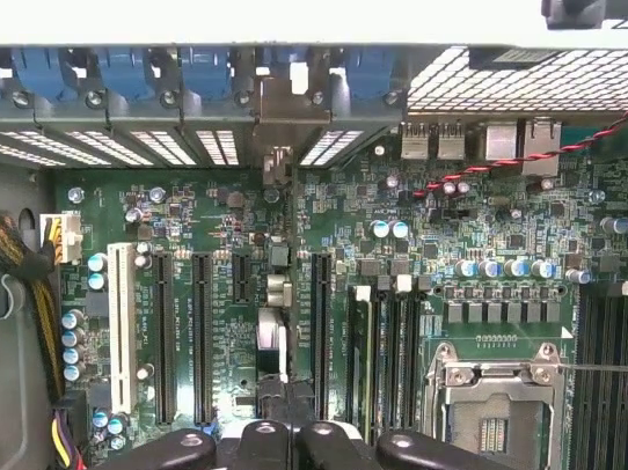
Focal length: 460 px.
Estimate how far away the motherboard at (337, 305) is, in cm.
24.2
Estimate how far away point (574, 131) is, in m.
0.222
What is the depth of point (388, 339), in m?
0.237
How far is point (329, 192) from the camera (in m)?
0.235
